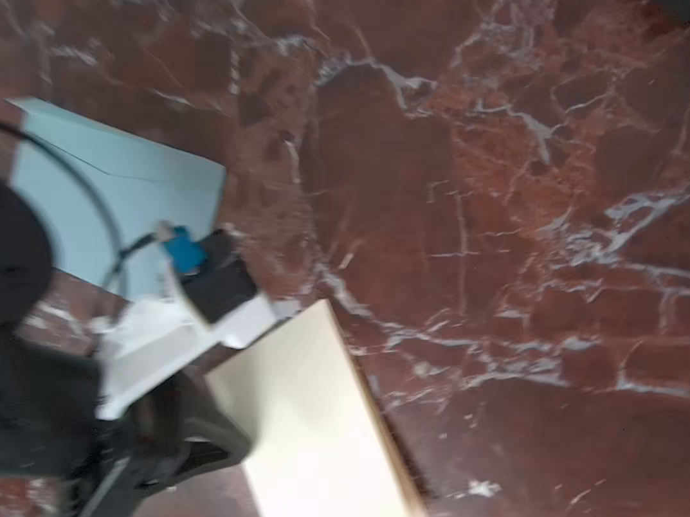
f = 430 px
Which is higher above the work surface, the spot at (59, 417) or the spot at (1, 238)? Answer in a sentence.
It's the spot at (1, 238).
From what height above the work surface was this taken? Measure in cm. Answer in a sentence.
The camera is at 25.4 centimeters.
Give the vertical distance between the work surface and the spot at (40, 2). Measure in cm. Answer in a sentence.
Its height is 0.0 centimeters.
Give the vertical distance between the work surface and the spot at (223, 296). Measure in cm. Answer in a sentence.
Its height is 8.2 centimeters.
